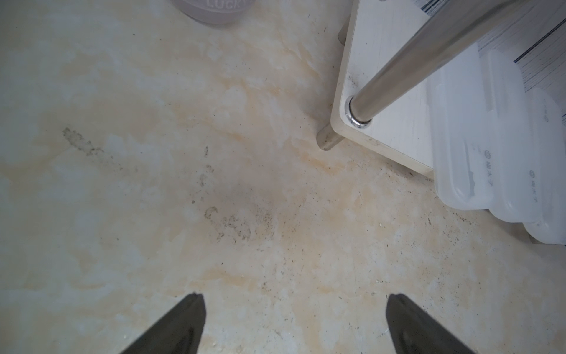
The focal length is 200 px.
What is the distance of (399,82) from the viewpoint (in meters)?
0.141

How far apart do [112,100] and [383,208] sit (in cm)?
30.4

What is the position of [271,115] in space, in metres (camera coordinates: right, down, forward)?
(-0.021, -0.076, 0.223)

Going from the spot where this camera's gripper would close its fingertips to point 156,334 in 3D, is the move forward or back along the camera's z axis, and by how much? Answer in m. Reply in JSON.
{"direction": "back", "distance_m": 0.027}

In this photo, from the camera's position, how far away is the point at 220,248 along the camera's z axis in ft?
0.596

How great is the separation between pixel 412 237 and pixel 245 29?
0.320 metres

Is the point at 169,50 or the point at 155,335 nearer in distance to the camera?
the point at 155,335

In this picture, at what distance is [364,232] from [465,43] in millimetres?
179

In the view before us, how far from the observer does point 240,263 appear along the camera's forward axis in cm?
18.5

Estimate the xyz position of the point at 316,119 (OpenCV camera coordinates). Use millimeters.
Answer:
(34, -79, 245)

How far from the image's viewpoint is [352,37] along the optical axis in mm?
205

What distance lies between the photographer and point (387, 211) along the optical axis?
25.7 centimetres

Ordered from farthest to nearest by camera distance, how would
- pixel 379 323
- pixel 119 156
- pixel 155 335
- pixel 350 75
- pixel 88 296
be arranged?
pixel 379 323
pixel 350 75
pixel 119 156
pixel 88 296
pixel 155 335

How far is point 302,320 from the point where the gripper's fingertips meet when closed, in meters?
0.122

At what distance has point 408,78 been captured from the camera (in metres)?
0.136

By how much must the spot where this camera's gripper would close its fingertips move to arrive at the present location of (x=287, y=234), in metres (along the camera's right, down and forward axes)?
(-0.003, -0.005, 0.108)

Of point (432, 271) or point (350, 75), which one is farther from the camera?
point (432, 271)

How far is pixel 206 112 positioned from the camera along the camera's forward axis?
0.653ft

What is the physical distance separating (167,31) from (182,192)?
0.154 metres

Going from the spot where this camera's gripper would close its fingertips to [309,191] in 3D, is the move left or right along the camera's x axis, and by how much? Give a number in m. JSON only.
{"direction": "right", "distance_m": 0.022}

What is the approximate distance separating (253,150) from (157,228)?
110 mm

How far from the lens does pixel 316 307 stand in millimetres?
200

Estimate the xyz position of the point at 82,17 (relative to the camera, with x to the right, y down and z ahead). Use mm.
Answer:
(-183, -140, 175)

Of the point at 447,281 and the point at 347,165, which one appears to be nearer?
the point at 347,165

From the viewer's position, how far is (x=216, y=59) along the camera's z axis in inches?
8.35

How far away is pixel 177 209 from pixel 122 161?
0.057m

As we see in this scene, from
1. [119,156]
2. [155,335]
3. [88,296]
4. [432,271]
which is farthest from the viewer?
[432,271]
